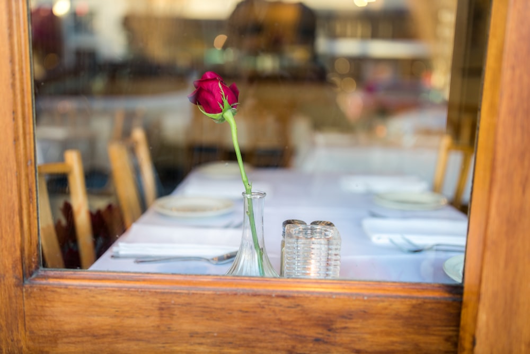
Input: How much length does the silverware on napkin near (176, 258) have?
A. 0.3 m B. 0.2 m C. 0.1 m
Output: B
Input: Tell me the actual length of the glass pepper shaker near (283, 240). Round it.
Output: 0.1 m.
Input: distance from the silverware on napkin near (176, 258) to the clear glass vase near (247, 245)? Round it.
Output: 0.2 m.
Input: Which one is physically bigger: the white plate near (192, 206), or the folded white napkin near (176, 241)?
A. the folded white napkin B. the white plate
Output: A
